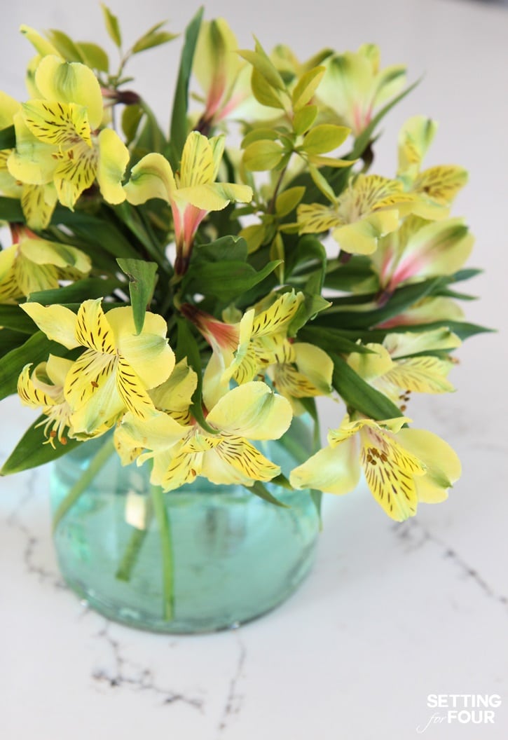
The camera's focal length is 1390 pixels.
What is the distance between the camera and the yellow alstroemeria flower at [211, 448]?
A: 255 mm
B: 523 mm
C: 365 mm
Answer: B
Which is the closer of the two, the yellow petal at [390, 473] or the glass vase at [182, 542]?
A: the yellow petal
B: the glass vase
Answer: A
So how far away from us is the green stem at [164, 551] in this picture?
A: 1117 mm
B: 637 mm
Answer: B
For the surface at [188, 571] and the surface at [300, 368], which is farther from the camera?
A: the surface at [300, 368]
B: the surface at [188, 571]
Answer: B
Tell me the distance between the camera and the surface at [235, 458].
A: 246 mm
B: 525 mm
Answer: B
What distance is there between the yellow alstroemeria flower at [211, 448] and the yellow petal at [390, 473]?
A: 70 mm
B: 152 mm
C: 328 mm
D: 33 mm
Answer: A
